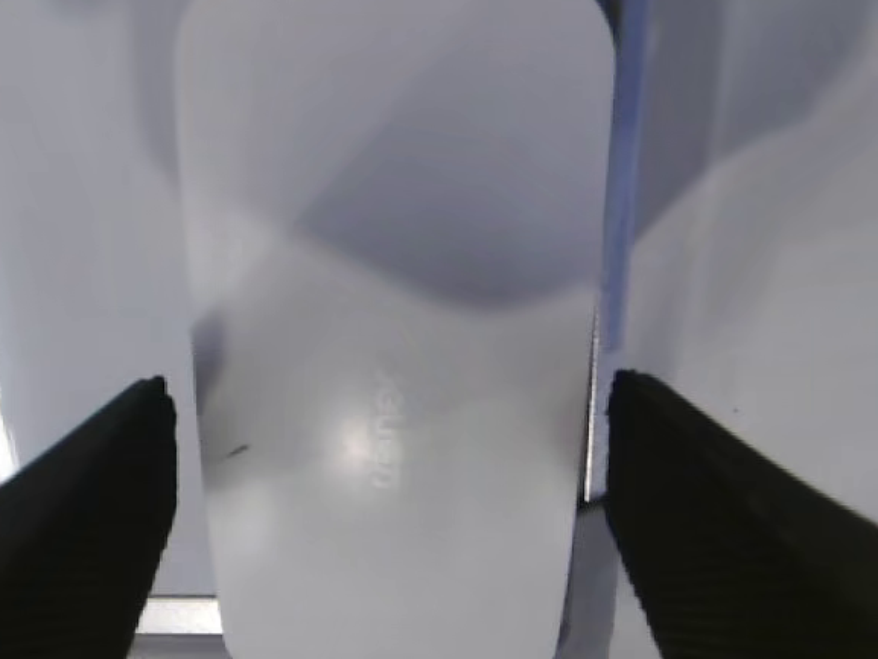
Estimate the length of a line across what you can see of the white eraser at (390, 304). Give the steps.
Physical size ≈ 6.1 cm
Edges: (194, 304), (595, 304)
Size in the image = 595 − 194 = 401 px
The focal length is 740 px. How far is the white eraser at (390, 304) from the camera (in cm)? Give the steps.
Distance from the camera = focal length × physical size / size in the image = 740 × 6.1 / 401 = 11.3 cm
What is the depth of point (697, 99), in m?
0.14
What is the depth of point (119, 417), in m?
0.10
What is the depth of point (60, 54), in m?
0.13
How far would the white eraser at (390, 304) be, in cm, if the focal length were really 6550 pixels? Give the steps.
Distance from the camera = focal length × physical size / size in the image = 6550 × 6.1 / 401 = 99.6 cm
